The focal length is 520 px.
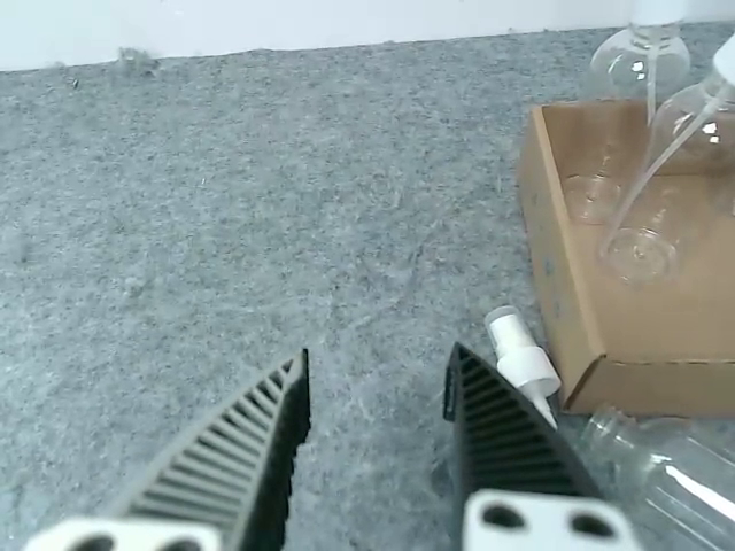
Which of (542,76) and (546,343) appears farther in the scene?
(542,76)

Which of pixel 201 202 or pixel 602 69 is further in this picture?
pixel 201 202

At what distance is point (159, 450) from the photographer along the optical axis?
9.04 inches

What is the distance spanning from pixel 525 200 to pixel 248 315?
165 millimetres

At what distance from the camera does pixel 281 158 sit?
0.347 m

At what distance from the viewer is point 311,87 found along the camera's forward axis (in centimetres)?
39.7

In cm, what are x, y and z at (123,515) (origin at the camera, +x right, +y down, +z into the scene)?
(-3.6, 3.5, 7.6)

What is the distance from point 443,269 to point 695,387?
0.126 m

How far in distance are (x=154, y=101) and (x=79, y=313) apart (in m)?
0.196

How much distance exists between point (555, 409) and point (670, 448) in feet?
0.151

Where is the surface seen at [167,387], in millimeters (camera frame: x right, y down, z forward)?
(-95, 52, 248)

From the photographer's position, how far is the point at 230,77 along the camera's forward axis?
412 mm

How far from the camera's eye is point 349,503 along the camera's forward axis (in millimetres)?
210

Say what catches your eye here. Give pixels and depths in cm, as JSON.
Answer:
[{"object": "bare bottle", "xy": [660, 471], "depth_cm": 20.8}]

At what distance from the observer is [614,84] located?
0.237 m

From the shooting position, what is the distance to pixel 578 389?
0.681 ft

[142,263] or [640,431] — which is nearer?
[640,431]

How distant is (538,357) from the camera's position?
224 mm
